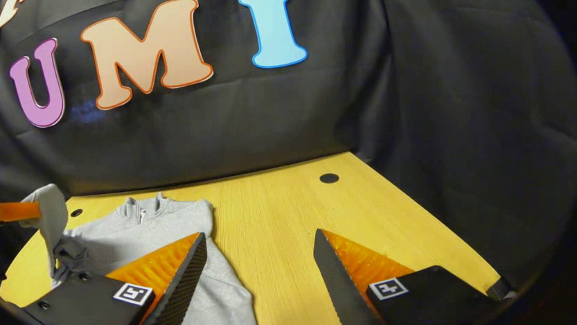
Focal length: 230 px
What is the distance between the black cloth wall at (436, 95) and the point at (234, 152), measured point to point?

83.2 cm

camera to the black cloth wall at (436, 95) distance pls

73.3 cm

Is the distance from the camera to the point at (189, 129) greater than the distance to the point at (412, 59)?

No

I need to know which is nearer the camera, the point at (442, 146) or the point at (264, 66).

The point at (264, 66)

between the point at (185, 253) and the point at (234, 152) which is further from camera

The point at (234, 152)

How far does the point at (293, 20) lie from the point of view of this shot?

59.2 cm

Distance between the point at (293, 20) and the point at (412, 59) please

55.9 cm

